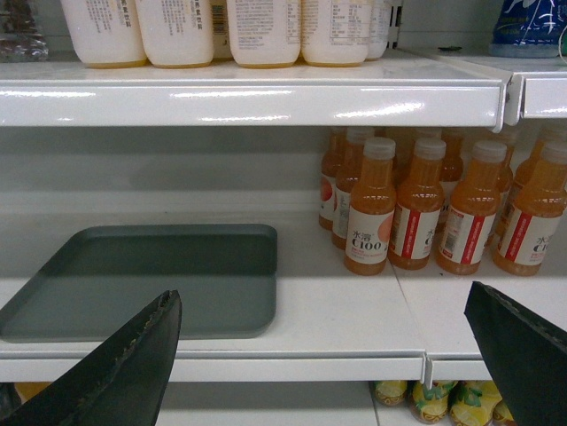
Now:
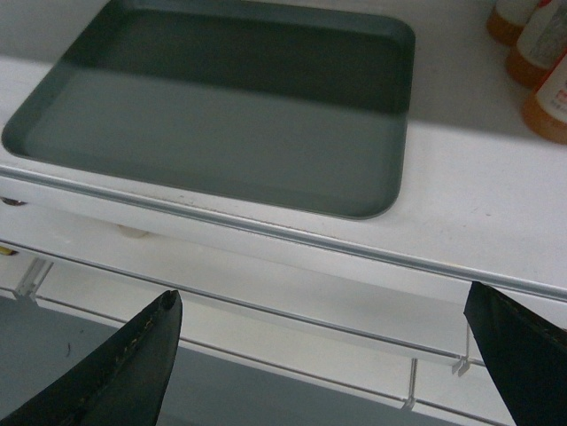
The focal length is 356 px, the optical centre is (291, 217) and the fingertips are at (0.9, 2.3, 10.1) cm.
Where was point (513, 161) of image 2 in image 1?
[343, 289]
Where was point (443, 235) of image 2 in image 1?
[308, 335]
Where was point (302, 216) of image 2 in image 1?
[219, 342]
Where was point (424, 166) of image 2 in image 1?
[292, 299]
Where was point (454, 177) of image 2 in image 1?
[310, 303]
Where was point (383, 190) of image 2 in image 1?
[267, 316]
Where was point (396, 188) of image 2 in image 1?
[273, 311]
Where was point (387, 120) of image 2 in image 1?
[266, 278]
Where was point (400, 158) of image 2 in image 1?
[276, 297]
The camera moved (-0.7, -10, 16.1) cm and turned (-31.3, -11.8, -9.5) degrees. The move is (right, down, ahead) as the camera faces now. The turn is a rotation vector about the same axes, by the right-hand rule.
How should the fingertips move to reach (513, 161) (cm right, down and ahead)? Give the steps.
In image 1: (343, 289)
Lens distortion: small
Corrected for the turn = (343, 289) rotated by (31.3, 11.8, 9.5) degrees = (430, 103)
Disparity in x = 430 - 513 = -83 px
Pixels from centre = 430 - 291 = 139 px
Depth = (focal length × move right - pixels from centre × move ahead) / disparity = (356 × (-0.7) - 139 × 16.1) / (-83) = (-249.2 - 2237.9) / (-83) = -2487.1 / (-83) = 30.0 cm
Right of the camera = (x - centre x) × depth / focal length = (513 - 291) × 30.0 / 356 = 18.7 cm
Down from the camera = (y - centre y) × depth / focal length = (161 - 217) × 30.0 / 356 = -4.7 cm
Offset = (right, down, depth) - fingertips = (18.7, -4.7, 30.0) - (0.9, 2.3, 10.1) = (17.8, -7.0, 19.9) cm
Between the fingers? no
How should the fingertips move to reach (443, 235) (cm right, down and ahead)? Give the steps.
In image 1: (308, 335)
Lens distortion: small
Corrected for the turn = (308, 335) rotated by (31.3, 11.8, 9.5) degrees = (380, 143)
Disparity in y = 143 - 235 = -92 px
Pixels from centre = 143 - 217 = -74 px
Depth = (focal length × move down - pixels from centre × move ahead) / disparity = (356 × (-10) - (-74) × 16.1) / (-92) = (-3560 - (-1191.4)) / (-92) = -2368.6 / (-92) = 25.7 cm
Right of the camera = (x - centre x) × depth / focal length = (443 - 291) × 25.7 / 356 = 11.0 cm
Down from the camera = (y - centre y) × depth / focal length = (235 - 217) × 25.7 / 356 = 1.3 cm
Offset = (right, down, depth) - fingertips = (11.0, 1.3, 25.7) - (0.9, 2.3, 10.1) = (10.1, -1.0, 15.6) cm
Between the fingers? no
